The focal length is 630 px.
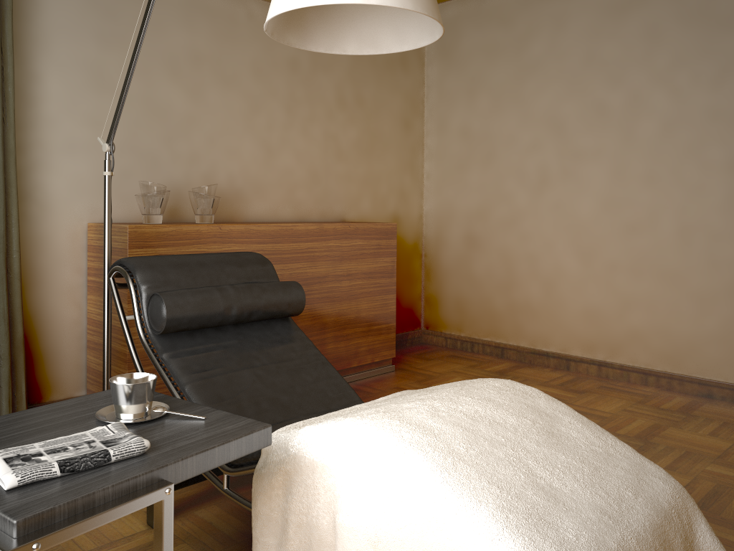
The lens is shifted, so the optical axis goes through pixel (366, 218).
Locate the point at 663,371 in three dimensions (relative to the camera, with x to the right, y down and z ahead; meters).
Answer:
(1.64, 0.84, 3.50)

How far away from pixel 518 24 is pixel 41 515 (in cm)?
392

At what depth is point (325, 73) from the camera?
13.1 feet

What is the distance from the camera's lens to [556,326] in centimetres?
395

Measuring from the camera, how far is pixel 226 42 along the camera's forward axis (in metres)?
3.46

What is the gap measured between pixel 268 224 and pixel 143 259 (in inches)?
40.5

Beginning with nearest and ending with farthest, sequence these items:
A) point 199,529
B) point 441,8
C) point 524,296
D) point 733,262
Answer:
point 199,529, point 733,262, point 524,296, point 441,8

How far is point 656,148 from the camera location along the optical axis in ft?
11.6

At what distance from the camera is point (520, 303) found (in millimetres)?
4125

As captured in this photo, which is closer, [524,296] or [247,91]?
[247,91]

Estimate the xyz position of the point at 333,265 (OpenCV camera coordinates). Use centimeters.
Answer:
(-18, 25, 345)

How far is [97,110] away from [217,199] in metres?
0.69

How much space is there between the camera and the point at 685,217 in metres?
3.42

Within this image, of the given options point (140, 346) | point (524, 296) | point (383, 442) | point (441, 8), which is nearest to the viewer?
point (383, 442)

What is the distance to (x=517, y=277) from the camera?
4140 mm

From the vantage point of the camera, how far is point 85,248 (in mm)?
2937

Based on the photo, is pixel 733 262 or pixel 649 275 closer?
pixel 733 262

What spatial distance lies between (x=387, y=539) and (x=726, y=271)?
2.78 m

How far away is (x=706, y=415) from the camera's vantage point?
304 cm

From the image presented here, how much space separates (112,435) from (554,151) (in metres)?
3.33

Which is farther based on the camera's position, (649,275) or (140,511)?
(649,275)

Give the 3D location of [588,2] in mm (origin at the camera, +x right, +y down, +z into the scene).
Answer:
(1329, -1297, 3805)

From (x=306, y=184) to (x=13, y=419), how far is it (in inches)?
105
